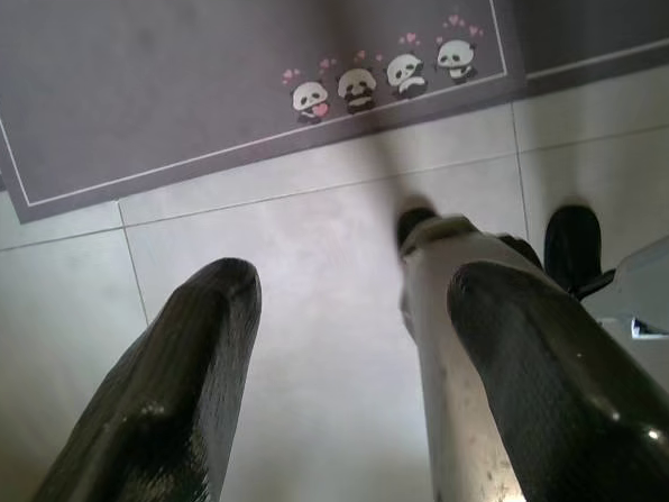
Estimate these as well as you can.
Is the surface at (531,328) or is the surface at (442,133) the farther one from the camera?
surface at (442,133)
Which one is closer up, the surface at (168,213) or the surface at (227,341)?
surface at (227,341)
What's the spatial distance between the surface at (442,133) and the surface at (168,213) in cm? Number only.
41.0
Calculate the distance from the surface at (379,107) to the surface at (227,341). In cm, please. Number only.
57.2
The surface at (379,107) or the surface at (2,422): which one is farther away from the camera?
surface at (2,422)
